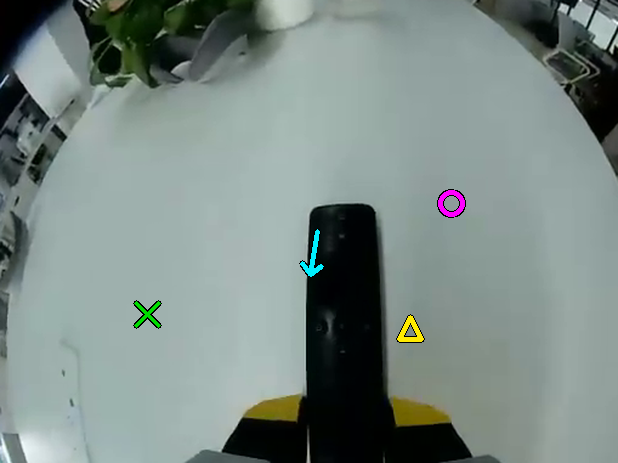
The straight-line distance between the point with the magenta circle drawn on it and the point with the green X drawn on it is 233 mm.
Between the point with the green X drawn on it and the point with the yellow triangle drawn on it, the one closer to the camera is the point with the yellow triangle drawn on it.
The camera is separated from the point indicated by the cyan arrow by 122 mm.
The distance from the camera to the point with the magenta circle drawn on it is 151 mm.
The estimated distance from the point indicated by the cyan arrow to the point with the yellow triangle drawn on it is 63 mm.
